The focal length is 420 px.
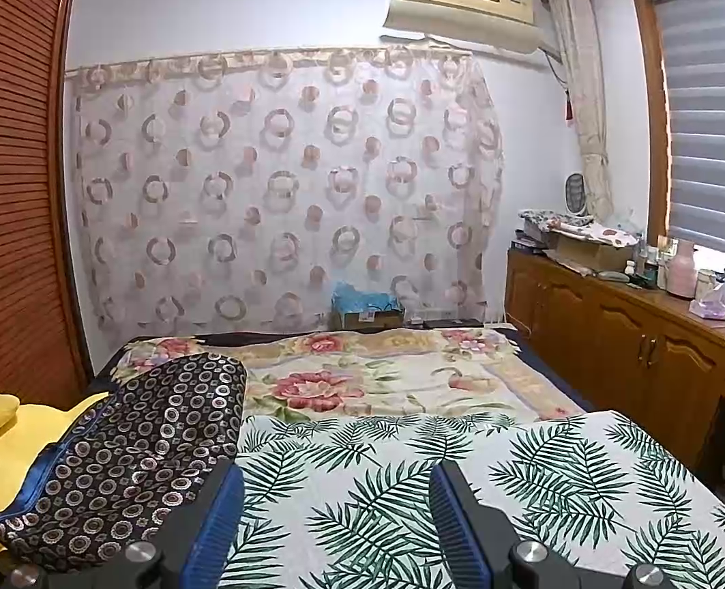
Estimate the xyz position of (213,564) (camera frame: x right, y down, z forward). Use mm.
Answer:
(-33, 58, 74)

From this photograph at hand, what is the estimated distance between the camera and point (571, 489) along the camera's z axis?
38.0 centimetres

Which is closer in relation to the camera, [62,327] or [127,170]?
[62,327]

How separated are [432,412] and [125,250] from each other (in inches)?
67.96

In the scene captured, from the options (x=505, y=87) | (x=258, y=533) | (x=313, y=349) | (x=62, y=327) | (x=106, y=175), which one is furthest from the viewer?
(x=505, y=87)

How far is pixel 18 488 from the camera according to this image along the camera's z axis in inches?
16.67

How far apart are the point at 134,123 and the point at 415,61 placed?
1461mm

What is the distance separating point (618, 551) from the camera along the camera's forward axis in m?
0.285

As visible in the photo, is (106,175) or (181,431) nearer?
(181,431)

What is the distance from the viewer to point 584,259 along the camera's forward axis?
1745 millimetres

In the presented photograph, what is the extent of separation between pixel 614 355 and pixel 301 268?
60.74 inches

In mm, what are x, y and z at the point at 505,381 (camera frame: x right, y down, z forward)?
(446, 257, 1233)

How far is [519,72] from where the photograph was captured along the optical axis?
2.092 meters

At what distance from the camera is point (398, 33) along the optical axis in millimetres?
1930

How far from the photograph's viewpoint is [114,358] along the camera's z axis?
124.5 centimetres

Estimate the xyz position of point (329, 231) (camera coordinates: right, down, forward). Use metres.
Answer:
(-0.164, -0.323, 2.130)

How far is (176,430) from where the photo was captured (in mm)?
363

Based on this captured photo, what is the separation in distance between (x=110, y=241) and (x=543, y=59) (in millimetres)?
2656

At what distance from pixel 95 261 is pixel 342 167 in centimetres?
136.6

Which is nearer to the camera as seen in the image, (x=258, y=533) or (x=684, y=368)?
(x=258, y=533)

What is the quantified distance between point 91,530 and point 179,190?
1.968 m

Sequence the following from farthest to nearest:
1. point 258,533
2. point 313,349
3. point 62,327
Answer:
point 313,349, point 62,327, point 258,533

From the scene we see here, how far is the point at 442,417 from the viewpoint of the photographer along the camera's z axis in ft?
3.315
